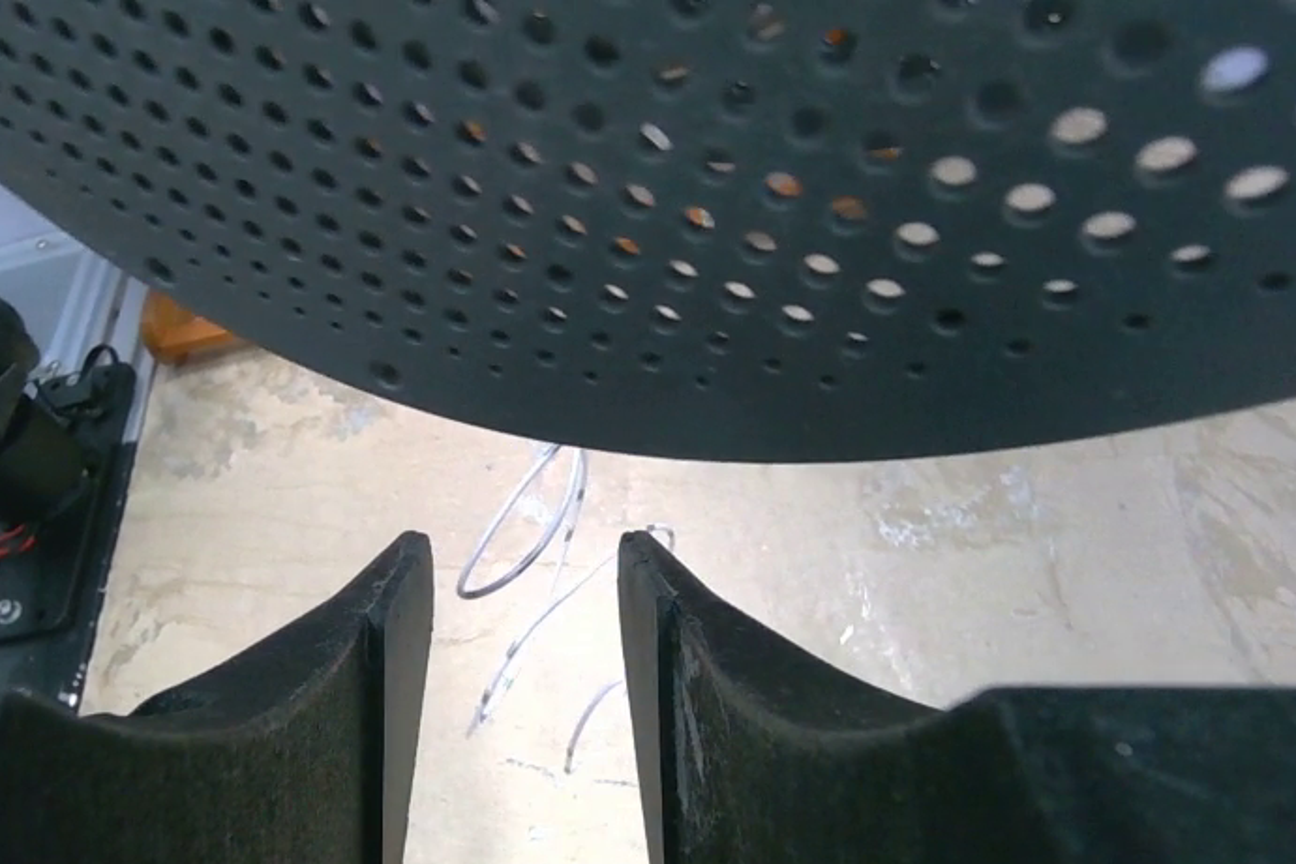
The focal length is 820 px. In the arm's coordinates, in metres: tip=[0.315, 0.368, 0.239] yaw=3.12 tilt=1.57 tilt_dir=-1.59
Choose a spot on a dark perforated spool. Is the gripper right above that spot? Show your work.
Dark perforated spool: at (724, 229)
Spot straight below the gripper: (650, 845)
Error right in the image: about 0.035 m
Error up in the image: about -0.031 m (as if seen from straight overhead; perspective puts the point's pixel above the landing spot)
Image right, in the arm's axes = (cos(yaw), sin(yaw)) = (cos(3.12), sin(3.12)) = (-1.000, 0.022)
Image up, in the arm's axes = (-sin(yaw), cos(yaw)) = (-0.022, -1.000)
Move = error right * image right + error up * image up = 0.035 * (-1.000, 0.022) + (-0.031) * (-0.022, -1.000) = (-0.034, 0.032) m
Target = tip + move = (0.315, 0.368) + (-0.034, 0.032) = (0.281, 0.400) m
Distance to move = sqrt((-0.034)^2 + 0.032^2) = 0.047 m
Lined up (within 0.02 m)? 0.047 >= 0.02, so no
